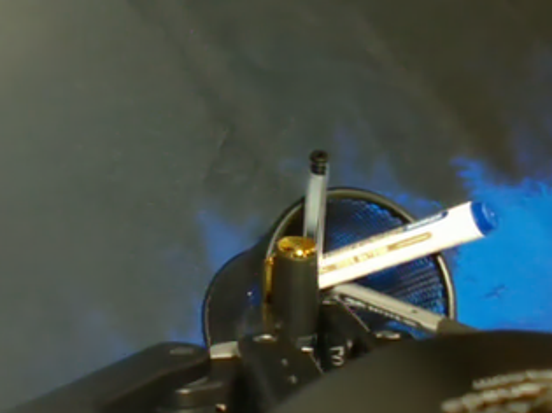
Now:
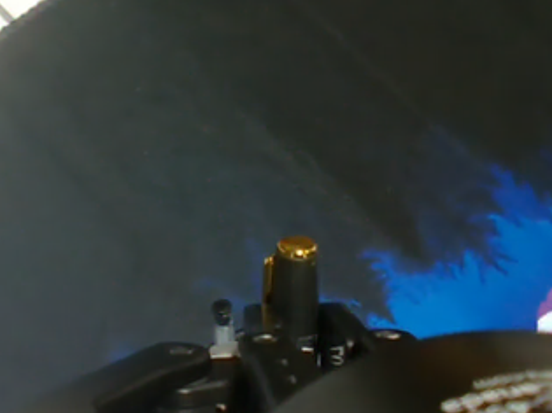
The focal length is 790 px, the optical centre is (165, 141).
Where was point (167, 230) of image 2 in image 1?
[263, 110]
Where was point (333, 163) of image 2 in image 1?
[434, 71]
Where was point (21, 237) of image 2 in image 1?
[126, 95]
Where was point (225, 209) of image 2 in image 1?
[321, 98]
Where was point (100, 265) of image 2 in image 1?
[197, 132]
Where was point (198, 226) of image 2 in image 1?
[294, 111]
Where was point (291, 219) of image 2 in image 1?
[384, 119]
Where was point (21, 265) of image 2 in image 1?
[124, 121]
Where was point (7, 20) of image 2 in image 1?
out of view
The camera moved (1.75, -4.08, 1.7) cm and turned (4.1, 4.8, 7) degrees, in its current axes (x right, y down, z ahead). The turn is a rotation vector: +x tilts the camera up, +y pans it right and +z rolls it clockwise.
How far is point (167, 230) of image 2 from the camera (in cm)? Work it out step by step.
In image 1: (263, 110)
Lens distortion: small
With the camera's turn undone = (263, 110) rotated by (-4.1, -4.8, -7) degrees = (195, 159)
Disparity in y = 159 − 230 = -71 px
Pixels from centre = 159 − 141 = 18 px
Depth = (focal length × move down − pixels from centre × move ahead) / disparity = (790 × (-4.08) − 18 × 1.7) / (-71) = (-3223.2 − 30.6) / (-71) = -3253.8 / (-71) = 45.8 cm
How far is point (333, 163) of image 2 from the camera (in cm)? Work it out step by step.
In image 1: (434, 71)
Lens distortion: small
With the camera's turn undone = (434, 71) rotated by (-4.1, -4.8, -7) degrees = (354, 101)
Disparity in y = 101 − 163 = -62 px
Pixels from centre = 101 − 141 = -40 px
Depth = (focal length × move down − pixels from centre × move ahead) / disparity = (790 × (-4.08) − (-40) × 1.7) / (-62) = (-3223.2 − (-68)) / (-62) = -3155.2 / (-62) = 50.9 cm
